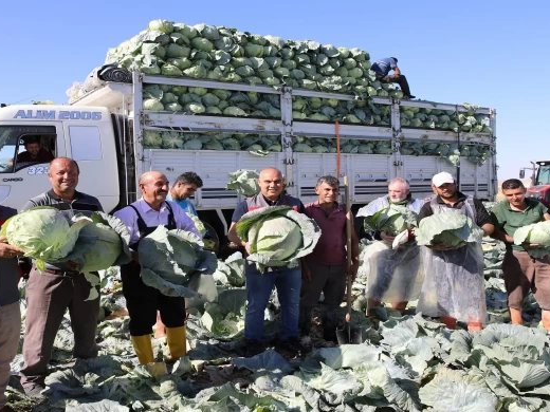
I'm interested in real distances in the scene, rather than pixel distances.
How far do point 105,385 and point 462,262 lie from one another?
344 cm

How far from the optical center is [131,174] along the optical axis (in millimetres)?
8353

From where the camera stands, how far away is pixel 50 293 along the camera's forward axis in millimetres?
3751

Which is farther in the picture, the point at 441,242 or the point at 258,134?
the point at 258,134

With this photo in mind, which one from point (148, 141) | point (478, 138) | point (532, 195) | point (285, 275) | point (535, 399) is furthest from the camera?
point (532, 195)

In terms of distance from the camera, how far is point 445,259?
201 inches

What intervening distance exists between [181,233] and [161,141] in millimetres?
4804

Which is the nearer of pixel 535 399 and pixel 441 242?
pixel 535 399

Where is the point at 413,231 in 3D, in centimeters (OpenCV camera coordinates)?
(145, 27, 537)

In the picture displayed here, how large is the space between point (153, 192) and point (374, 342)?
2.52m

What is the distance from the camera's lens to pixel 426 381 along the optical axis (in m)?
3.99

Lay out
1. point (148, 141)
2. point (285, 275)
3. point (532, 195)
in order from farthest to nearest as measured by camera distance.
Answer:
1. point (532, 195)
2. point (148, 141)
3. point (285, 275)

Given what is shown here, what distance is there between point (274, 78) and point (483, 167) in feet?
19.9

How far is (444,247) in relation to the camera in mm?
4927

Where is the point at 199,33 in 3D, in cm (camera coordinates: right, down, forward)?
(-136, -312, 923)

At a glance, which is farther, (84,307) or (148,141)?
(148,141)

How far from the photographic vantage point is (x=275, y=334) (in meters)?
4.95

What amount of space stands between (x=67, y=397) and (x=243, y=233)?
6.08 feet

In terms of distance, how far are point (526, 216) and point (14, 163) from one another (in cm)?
698

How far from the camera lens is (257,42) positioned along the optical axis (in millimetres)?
9759

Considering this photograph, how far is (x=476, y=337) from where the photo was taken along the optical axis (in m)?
4.17

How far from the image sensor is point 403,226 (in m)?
5.32

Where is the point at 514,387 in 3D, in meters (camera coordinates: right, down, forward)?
(1.72, 1.30, 3.66)
